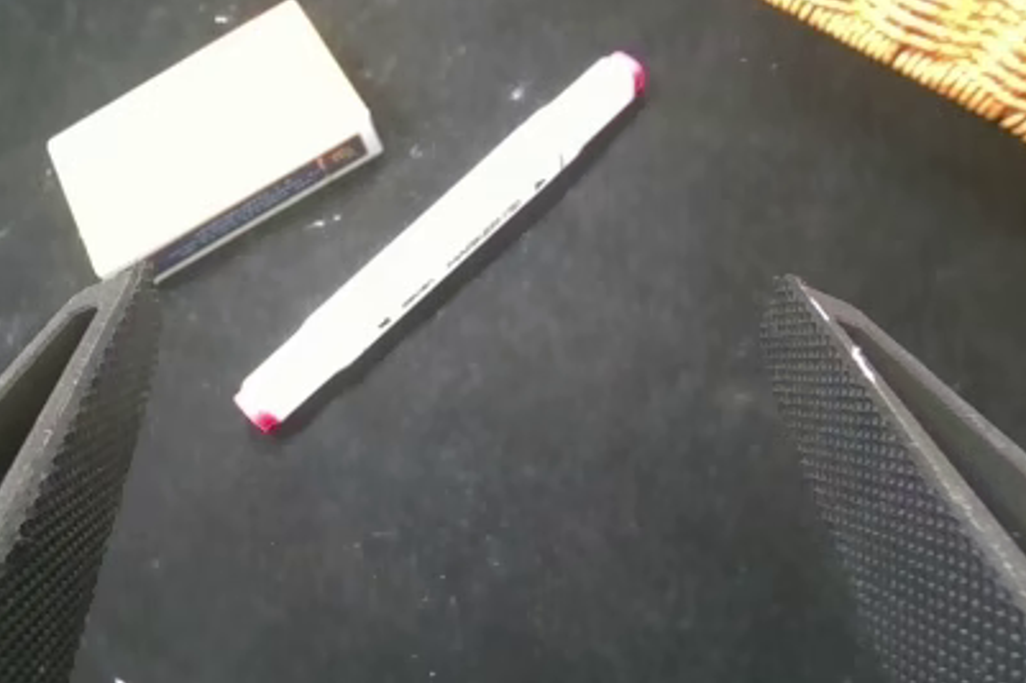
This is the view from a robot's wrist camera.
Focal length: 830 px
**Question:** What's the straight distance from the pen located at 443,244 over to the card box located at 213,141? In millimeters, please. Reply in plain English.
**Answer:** Just about 83 mm.

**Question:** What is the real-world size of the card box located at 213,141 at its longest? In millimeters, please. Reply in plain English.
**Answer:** Maybe 94 mm.

